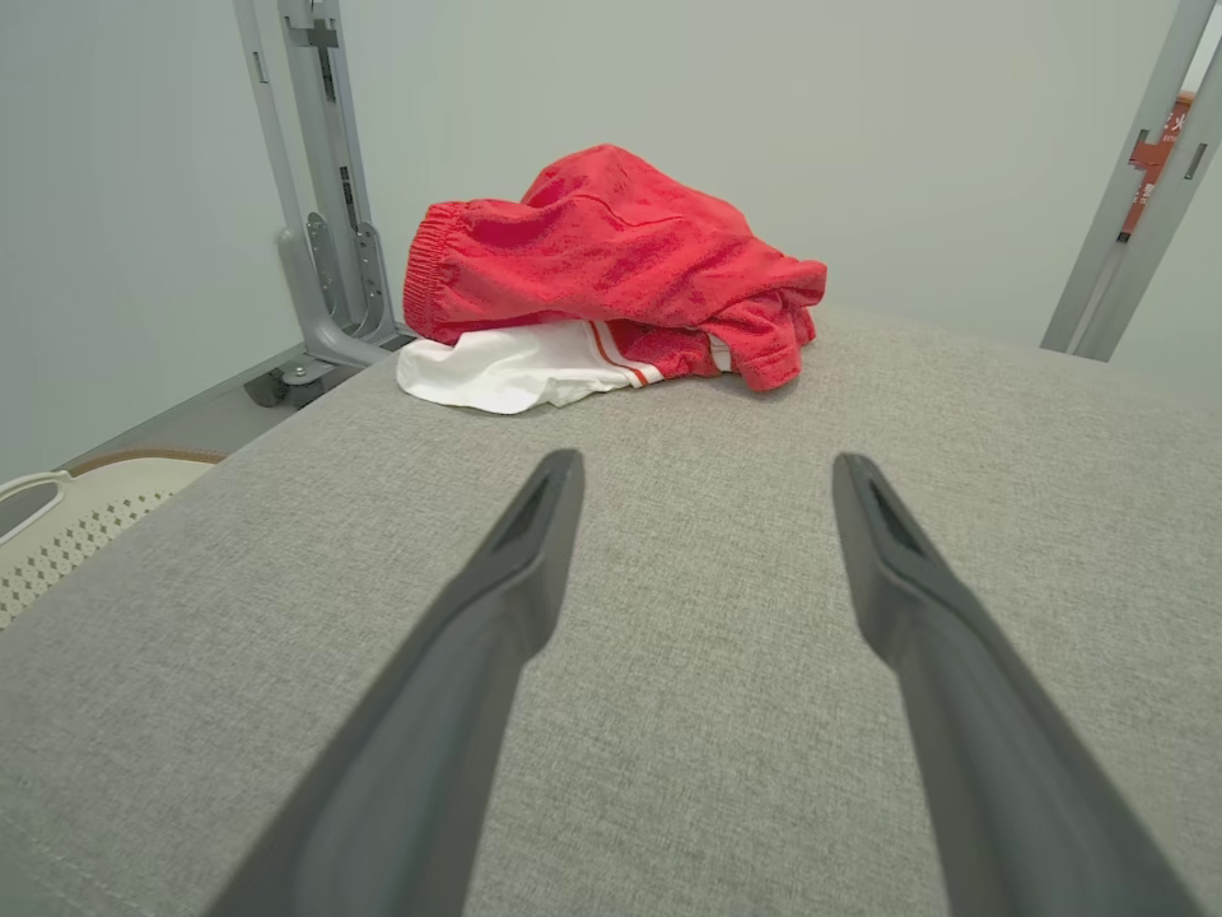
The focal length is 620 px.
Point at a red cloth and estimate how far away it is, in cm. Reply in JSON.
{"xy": [619, 250], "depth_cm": 31.7}
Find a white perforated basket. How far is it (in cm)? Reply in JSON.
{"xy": [3, 568], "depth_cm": 51.2}
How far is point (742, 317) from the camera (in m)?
0.33
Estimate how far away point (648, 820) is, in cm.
17.6
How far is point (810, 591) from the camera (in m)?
0.24
